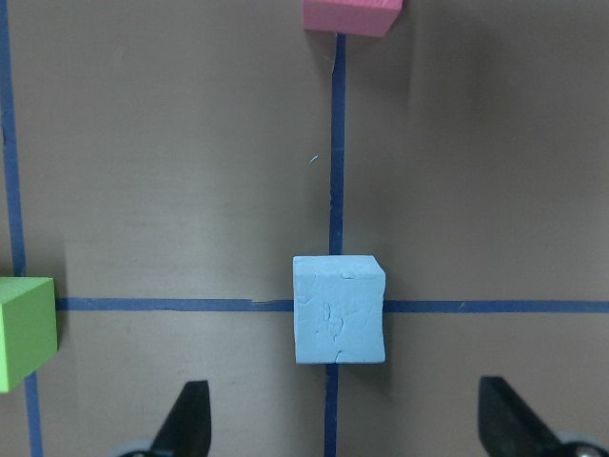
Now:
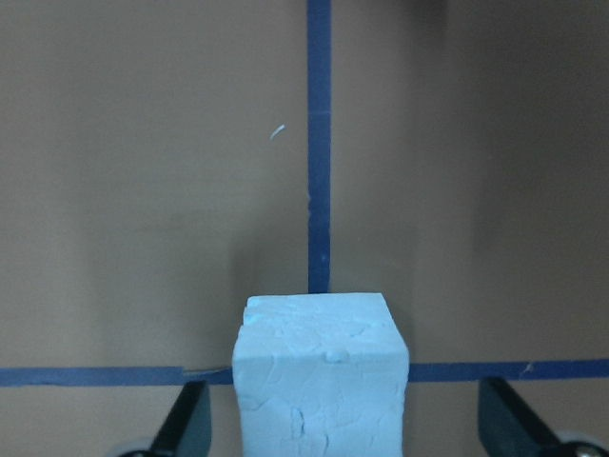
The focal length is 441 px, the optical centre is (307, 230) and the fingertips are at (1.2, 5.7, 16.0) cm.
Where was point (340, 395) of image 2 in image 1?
[349, 296]
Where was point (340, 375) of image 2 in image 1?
[349, 285]
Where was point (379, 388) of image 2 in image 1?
[369, 292]
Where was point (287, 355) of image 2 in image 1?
[323, 274]
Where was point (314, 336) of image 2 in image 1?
[335, 269]
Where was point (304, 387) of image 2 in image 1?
[331, 291]
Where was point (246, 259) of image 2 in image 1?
[293, 233]
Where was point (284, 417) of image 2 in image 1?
[320, 308]
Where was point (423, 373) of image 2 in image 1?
[398, 307]
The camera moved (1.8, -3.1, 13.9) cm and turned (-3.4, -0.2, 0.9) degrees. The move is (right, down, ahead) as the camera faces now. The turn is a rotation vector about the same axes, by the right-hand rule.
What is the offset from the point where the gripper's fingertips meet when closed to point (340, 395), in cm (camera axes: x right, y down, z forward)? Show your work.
In image 1: (349, 296)
Lens distortion: small
Corrected for the turn = (349, 296) rotated by (3.4, 0.2, -0.9) degrees = (351, 269)
Shift in y = 269 - 395 = -126 px
Pixels from centre = 269 - 230 = 39 px
Depth = (focal length * move down - pixels from centre * move ahead) / shift = (441 * (-3.1) - 39 * 13.9) / (-126) = (-1367.1 - 542.1) / (-126) = -1909.2 / (-126) = 15.2 cm
Right of the camera = (x - centre x) * depth / focal length = (340 - 307) * 15.2 / 441 = 1.1 cm
Down from the camera = (y - centre y) * depth / focal length = (395 - 230) * 15.2 / 441 = 5.7 cm
Offset = (right, down, depth) - fingertips = (1.1, 5.7, 15.2) - (1.2, 5.7, 16.0) = (-0.1, 0.0, -0.8) cm
If I closed now, would that point be between the fingertips? yes
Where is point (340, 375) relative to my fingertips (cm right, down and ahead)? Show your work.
In image 1: (349, 285)
Lens distortion: small
Corrected for the turn = (349, 285) rotated by (3.4, 0.2, -0.9) degrees = (351, 258)
Shift in y = 258 - 375 = -117 px
Pixels from centre = 258 - 230 = 28 px
Depth = (focal length * move down - pixels from centre * move ahead) / shift = (441 * (-3.1) - 28 * 13.9) / (-117) = (-1367.1 - 389.2) / (-117) = -1756.3 / (-117) = 15.0 cm
Right of the camera = (x - centre x) * depth / focal length = (340 - 307) * 15.0 / 441 = 1.1 cm
Down from the camera = (y - centre y) * depth / focal length = (375 - 230) * 15.0 / 441 = 4.9 cm
Offset = (right, down, depth) - fingertips = (1.1, 4.9, 15.0) - (1.2, 5.7, 16.0) = (-0.1, -0.8, -1.0) cm
If I closed now, would that point be between the fingertips? yes
